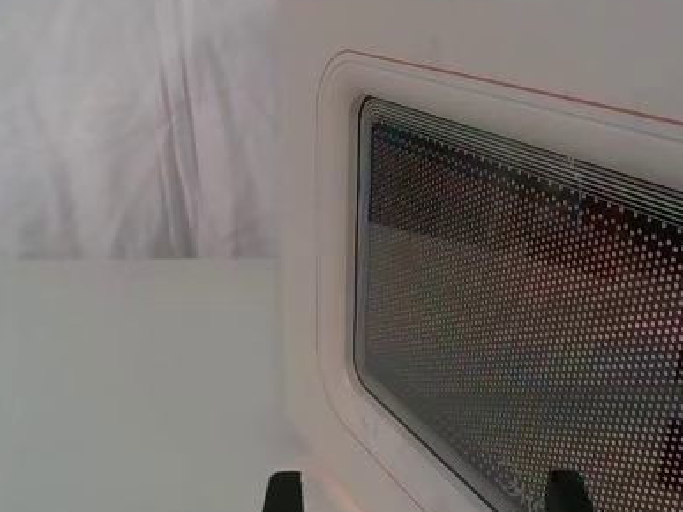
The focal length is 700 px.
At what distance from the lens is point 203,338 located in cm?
50.7

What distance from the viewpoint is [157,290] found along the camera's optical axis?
1.905 feet

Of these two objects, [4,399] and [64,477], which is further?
[4,399]

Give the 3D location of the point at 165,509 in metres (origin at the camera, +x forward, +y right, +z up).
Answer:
(0.350, -0.087, -0.125)

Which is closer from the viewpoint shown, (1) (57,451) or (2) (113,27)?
(1) (57,451)

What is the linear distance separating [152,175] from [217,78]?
11.4 cm

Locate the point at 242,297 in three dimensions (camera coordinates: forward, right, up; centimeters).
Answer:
(56.8, -7.9, -3.3)

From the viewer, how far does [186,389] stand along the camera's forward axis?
0.447 metres

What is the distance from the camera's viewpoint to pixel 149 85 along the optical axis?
0.654 metres

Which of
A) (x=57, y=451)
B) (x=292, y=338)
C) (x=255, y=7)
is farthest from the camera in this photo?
(x=255, y=7)

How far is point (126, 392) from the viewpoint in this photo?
1.456ft

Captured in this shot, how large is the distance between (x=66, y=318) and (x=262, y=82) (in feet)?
0.898

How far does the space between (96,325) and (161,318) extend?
0.046m

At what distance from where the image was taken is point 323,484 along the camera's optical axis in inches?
14.01

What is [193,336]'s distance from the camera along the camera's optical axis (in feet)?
1.674

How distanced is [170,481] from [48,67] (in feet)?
1.432

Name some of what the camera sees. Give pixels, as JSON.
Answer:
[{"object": "dotted dark window", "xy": [664, 414]}]

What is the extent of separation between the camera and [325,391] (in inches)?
13.02
